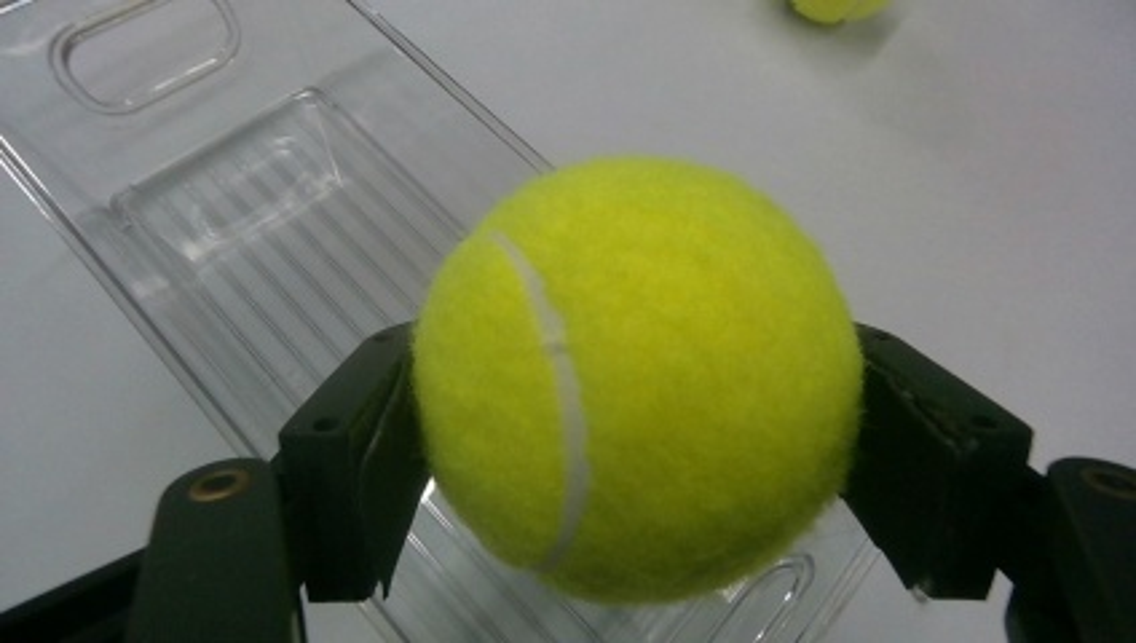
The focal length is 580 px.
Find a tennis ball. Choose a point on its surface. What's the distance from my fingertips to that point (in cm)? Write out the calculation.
Where the fingertips would meet: pixel (617, 360), depth ≈ 11.4 cm
Tennis ball: pixel (636, 349), depth ≈ 6.4 cm
Ahead = object depth − fingertip depth = 6.4 − 11.4 = -5.0 cm
Right of the fingertips ≈ -0.2 cm
Down from the fingertips ≈ -0.4 cm
Total distance = √(ahead² + right² + down²) = √((-5.0)² + (-0.2)² + (-0.4)²) = 5.0 cm
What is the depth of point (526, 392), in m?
0.066
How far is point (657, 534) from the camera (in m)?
0.067
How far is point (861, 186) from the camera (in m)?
0.256
